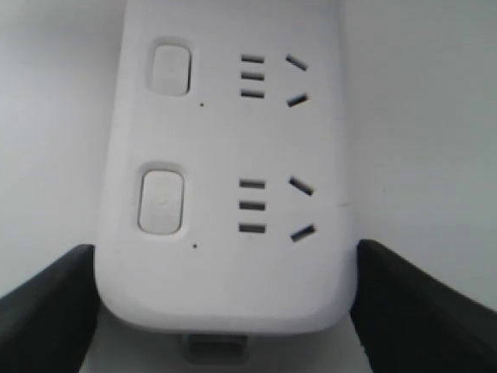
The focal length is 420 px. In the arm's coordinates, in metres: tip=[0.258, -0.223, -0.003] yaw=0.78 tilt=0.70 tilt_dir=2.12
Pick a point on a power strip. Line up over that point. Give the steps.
Power strip: pixel (226, 239)
Where the gripper would land: (227, 289)
Offset right in the picture ≈ -0.004 m
Offset up in the picture ≈ 0.012 m
Picture right, in the arm's axes = (cos(yaw), sin(yaw)) = (cos(0.78), sin(0.78)) = (0.711, 0.703)
Picture up, in the arm's axes = (-sin(yaw), cos(yaw)) = (-0.703, 0.711)
Move = offset right × picture right + offset up × picture up = -0.004 × (0.711, 0.703) + 0.012 × (-0.703, 0.711) = (-0.011, 0.006) m
Target = tip + move = (0.258, -0.223) + (-0.011, 0.006) = (0.247, -0.217) m
Length of the move = √((-0.011)² + 0.006²) = 0.013 m
Lined up to begin with (within 0.02 m)? 0.013 < 0.02, so yes
